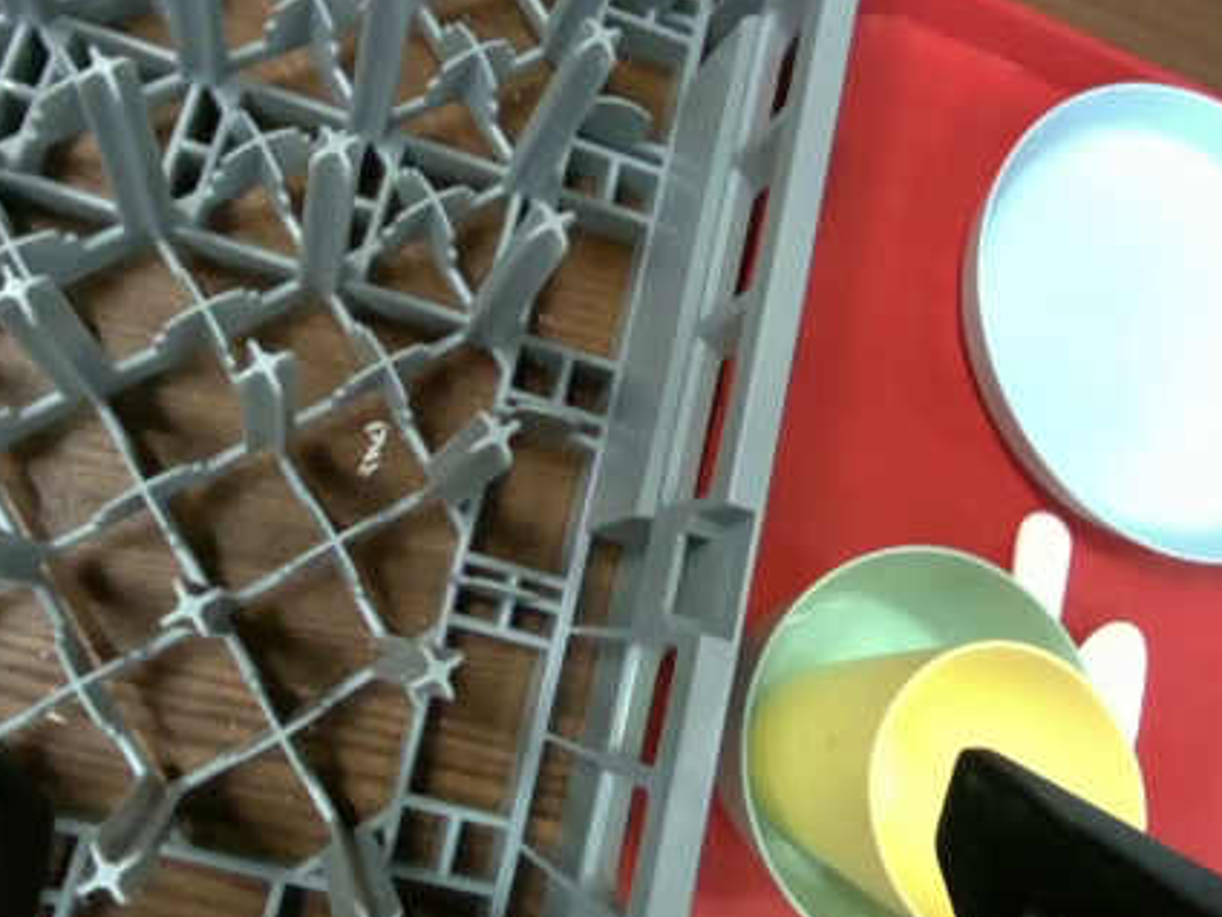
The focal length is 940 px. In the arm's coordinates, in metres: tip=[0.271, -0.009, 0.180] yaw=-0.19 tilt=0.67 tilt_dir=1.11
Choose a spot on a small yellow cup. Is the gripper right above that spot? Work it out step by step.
Small yellow cup: pixel (860, 728)
Where the gripper would land: (357, 693)
Offset right in the picture: about 0.117 m
Offset up in the picture: about -0.005 m
Picture right, in the arm's axes = (cos(yaw), sin(yaw)) = (cos(-0.19), sin(-0.19)) = (0.982, -0.189)
Picture up, in the arm's axes = (-sin(yaw), cos(yaw)) = (0.189, 0.982)
Move = offset right * picture right + offset up * picture up = 0.117 * (0.982, -0.189) + (-0.005) * (0.189, 0.982) = (0.114, -0.027) m
Goal = tip + move = (0.271, -0.009) + (0.114, -0.027) = (0.385, -0.036) m
Distance to move = sqrt(0.114^2 + (-0.027)^2) = 0.117 m
Lined up (within 0.02 m)? 0.117 >= 0.02, so no
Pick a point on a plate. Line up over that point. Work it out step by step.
Plate: pixel (1174, 309)
Where the gripper would land: (357, 693)
Offset right in the picture: about 0.314 m
Offset up in the picture: about 0.144 m
Picture right, in the arm's axes = (cos(yaw), sin(yaw)) = (cos(-0.19), sin(-0.19)) = (0.982, -0.189)
Picture up, in the arm's axes = (-sin(yaw), cos(yaw)) = (0.189, 0.982)
Move = offset right * picture right + offset up * picture up = 0.314 * (0.982, -0.189) + 0.144 * (0.189, 0.982) = (0.336, 0.082) m
Goal = tip + move = (0.271, -0.009) + (0.336, 0.082) = (0.607, 0.073) m
Distance to move = sqrt(0.336^2 + 0.082^2) = 0.346 m
Lined up already (within 0.02 m)? 0.346 >= 0.02, so no
